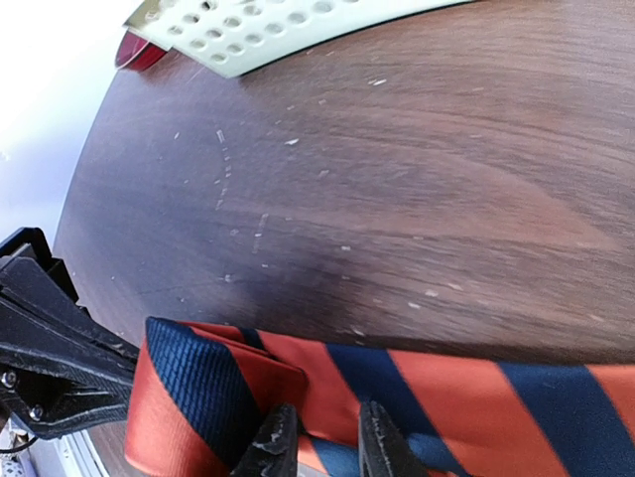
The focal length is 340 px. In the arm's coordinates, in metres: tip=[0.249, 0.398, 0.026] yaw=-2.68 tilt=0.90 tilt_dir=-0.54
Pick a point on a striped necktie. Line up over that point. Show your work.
Striped necktie: at (472, 416)
Where the gripper would land: (342, 412)
Offset right in the picture: about 0.042 m
Offset up in the picture: about 0.001 m
Picture right, in the arm's axes = (cos(yaw), sin(yaw)) = (cos(-2.68), sin(-2.68)) = (-0.895, -0.445)
Picture up, in the arm's axes = (-sin(yaw), cos(yaw)) = (0.445, -0.895)
Move = offset right * picture right + offset up * picture up = 0.042 * (-0.895, -0.445) + 0.001 * (0.445, -0.895) = (-0.037, -0.020) m
Goal = tip + move = (0.249, 0.398) + (-0.037, -0.020) = (0.212, 0.378) m
Distance to move = sqrt((-0.037)^2 + (-0.020)^2) = 0.042 m
Already lined up (within 0.02 m)? 0.042 >= 0.02, so no
